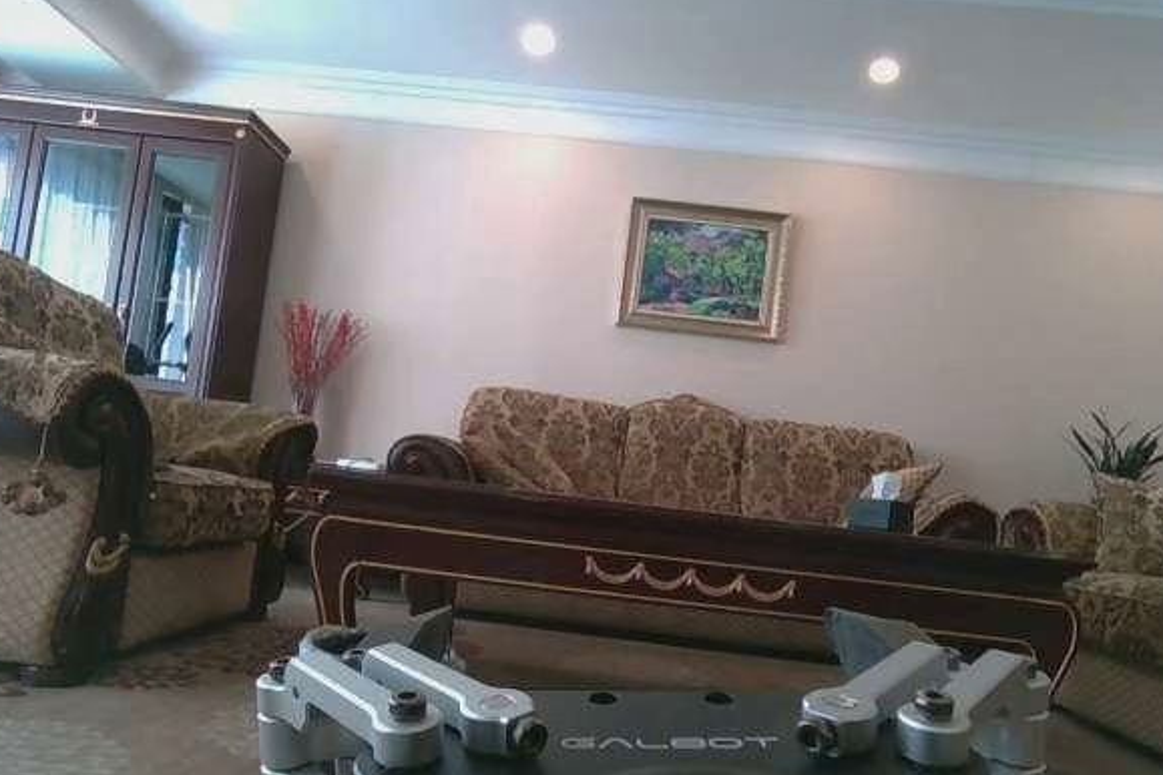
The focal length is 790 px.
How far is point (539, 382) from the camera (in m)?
3.864
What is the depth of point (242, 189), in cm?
359.5
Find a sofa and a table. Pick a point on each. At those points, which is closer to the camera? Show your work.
Sofa: at (675, 458), depth: about 350.3 cm
Table: at (675, 551), depth: about 168.6 cm
Comparison: 168.6 < 350.3
Closer to the camera: table
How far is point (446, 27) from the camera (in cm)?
351.0
